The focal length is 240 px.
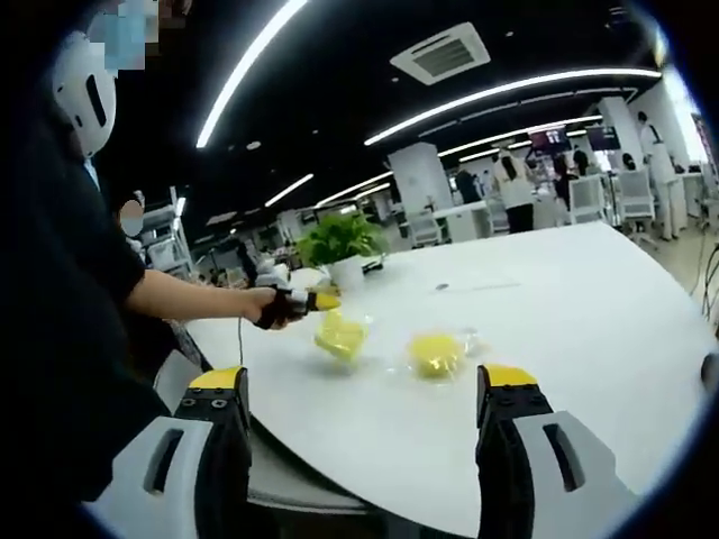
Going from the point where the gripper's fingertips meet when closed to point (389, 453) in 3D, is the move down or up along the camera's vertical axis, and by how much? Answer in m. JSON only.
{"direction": "down", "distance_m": 0.170}

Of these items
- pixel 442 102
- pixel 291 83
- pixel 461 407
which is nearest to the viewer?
pixel 461 407

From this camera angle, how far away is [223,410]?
6.6 cm

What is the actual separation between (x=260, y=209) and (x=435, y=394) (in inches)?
222.44

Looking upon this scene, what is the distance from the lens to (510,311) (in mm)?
418

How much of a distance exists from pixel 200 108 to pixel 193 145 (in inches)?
31.15

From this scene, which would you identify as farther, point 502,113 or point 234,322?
point 502,113

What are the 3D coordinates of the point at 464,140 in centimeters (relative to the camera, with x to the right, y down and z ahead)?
(273.4, -333.3, 525.1)

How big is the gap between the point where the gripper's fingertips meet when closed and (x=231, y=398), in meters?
0.083

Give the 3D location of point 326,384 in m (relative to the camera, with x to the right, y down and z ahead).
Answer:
(-0.066, 0.222, 0.403)

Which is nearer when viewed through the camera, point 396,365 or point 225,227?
point 396,365

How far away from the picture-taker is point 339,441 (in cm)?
25.8

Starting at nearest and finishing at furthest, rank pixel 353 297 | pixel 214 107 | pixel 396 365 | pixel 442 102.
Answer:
pixel 396 365 < pixel 353 297 < pixel 214 107 < pixel 442 102

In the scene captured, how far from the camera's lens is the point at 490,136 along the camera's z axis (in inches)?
196.01

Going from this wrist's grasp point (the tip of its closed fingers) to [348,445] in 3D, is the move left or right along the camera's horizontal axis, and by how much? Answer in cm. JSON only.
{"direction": "left", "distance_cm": 2.8}

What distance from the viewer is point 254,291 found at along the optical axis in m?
0.453

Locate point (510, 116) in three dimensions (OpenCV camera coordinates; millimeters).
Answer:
(3686, -3717, 4132)

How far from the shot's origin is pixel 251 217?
16.802 feet

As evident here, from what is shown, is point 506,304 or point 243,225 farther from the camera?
point 243,225

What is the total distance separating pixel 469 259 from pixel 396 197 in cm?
514.1

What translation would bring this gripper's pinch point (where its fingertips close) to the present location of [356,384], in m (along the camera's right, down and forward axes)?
(-0.020, 0.152, 0.253)

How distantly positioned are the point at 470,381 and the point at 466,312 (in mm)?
221

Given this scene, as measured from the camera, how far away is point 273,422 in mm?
320

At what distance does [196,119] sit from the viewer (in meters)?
1.914

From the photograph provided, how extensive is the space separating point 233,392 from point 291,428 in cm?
30.6

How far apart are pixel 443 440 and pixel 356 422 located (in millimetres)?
130

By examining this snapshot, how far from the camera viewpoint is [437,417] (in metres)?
0.253
